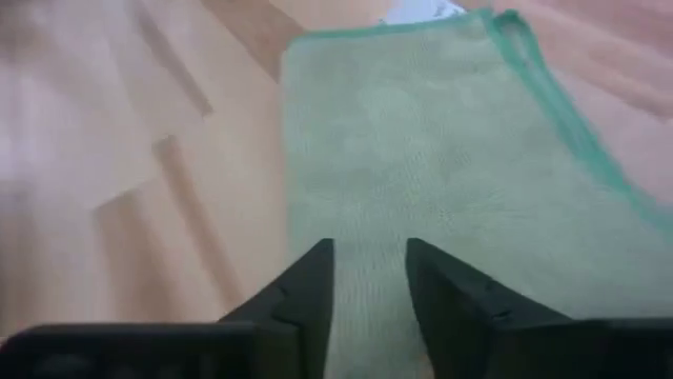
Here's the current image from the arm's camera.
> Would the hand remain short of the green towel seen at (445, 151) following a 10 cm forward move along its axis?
no
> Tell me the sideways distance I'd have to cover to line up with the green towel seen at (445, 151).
right by 1.5 in
